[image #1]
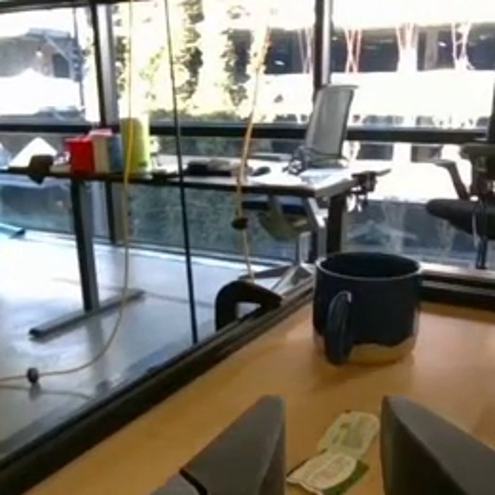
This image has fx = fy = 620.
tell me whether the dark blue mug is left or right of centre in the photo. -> Right.
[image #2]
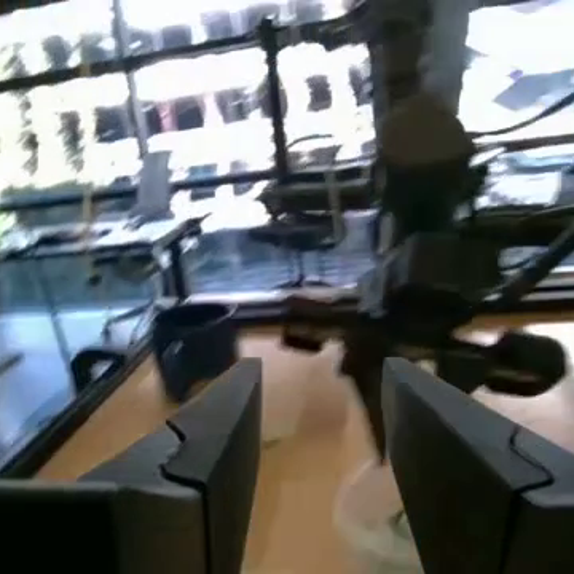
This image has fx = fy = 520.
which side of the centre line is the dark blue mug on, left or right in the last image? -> Left.
